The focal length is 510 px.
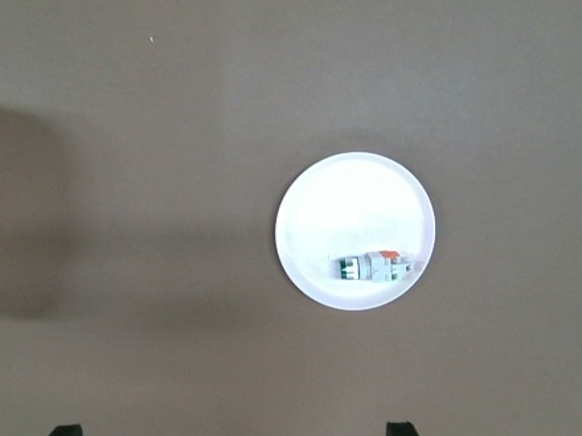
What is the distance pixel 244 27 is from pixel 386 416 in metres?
0.502

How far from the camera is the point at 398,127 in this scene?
0.600 meters

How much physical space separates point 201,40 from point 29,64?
202 mm

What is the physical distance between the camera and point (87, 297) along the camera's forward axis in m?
0.617

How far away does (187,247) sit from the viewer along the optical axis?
612 mm

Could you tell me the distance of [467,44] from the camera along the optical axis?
1.939 ft

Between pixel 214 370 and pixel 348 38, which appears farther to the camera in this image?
pixel 214 370

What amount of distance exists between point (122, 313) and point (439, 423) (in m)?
0.423

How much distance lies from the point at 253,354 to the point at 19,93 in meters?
0.418

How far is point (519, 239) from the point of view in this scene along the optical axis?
61.7 cm

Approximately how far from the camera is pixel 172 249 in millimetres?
612

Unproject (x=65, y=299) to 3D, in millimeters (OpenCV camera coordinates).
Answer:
(-280, 101, 617)

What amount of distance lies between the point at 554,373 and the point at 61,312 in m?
0.619

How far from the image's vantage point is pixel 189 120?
595 mm

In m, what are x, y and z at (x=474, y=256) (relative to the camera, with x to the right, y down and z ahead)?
(0.219, 0.047, 0.619)

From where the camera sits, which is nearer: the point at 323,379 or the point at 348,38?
the point at 348,38

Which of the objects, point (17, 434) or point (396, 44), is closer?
point (396, 44)

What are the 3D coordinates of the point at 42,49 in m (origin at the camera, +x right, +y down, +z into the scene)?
(-0.285, -0.194, 0.583)

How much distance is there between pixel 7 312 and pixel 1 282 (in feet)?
0.129

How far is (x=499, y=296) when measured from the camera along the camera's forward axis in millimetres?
625

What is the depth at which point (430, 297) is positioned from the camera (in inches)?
24.56
